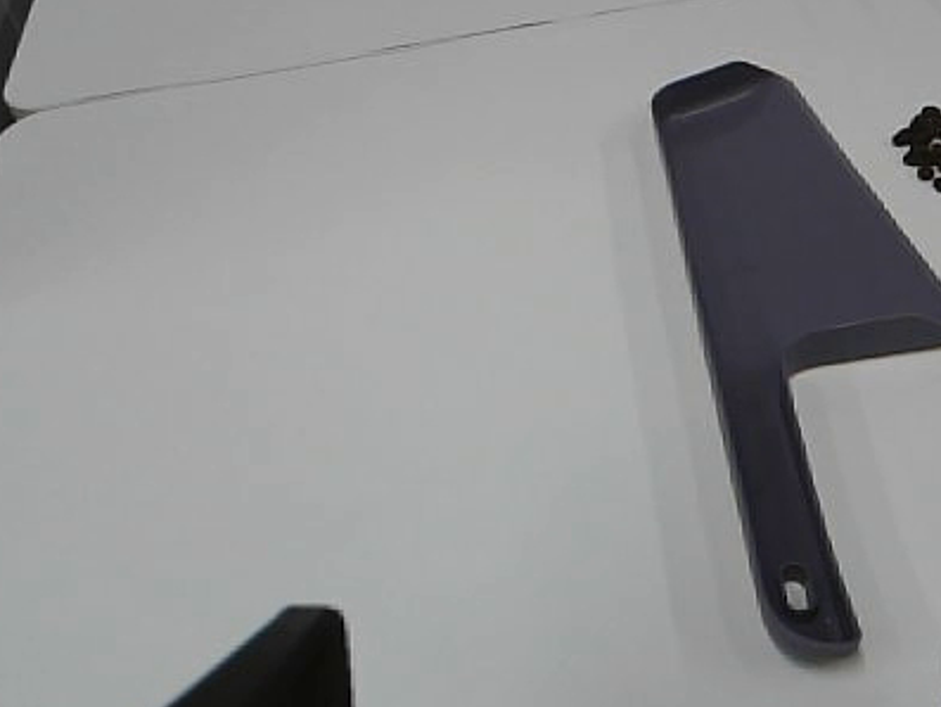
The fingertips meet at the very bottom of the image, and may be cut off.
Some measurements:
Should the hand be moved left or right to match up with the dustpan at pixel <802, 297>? right
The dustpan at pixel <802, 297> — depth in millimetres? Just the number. 512
